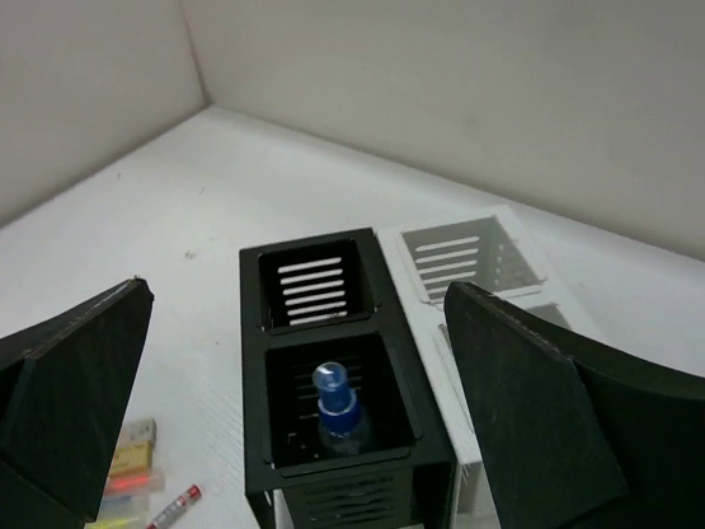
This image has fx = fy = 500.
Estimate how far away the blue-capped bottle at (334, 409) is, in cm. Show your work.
Real size ≈ 2.3 cm
Edge pixels: (319, 413), (360, 404)
Apparent size = sqrt((360 - 319)^2 + (413 - 404)^2) = 42 px
Depth = focal length * real size / apparent size = 500 * 2.3 / 42 = 27.4 cm
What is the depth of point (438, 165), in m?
0.644
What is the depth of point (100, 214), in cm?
69.0
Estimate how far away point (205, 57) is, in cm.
84.8
